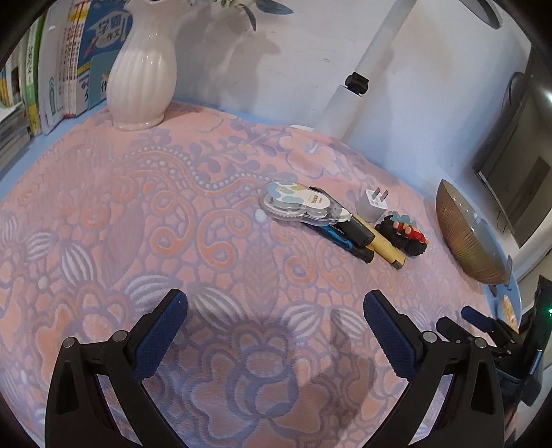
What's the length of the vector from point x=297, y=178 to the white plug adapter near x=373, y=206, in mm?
92 millimeters

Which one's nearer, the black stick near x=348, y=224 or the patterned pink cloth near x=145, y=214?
Pretty sure it's the patterned pink cloth.

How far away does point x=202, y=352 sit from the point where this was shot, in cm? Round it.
That's 10 centimeters.

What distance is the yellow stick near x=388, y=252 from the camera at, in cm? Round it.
Somewhere near 20 centimeters.

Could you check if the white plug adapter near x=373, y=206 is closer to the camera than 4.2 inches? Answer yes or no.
No.

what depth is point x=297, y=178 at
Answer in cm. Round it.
About 23 centimeters.

